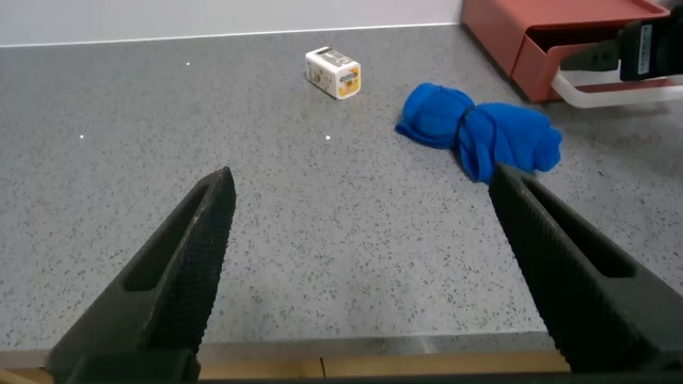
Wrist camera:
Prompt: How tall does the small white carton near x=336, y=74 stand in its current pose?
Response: I'd say 4.3 cm.

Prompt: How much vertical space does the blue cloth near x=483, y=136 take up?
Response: It's 5.7 cm tall.

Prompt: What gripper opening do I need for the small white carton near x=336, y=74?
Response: The small white carton near x=336, y=74: about 5.2 cm.

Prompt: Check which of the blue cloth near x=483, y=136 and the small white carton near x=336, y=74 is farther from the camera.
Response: I think the small white carton.

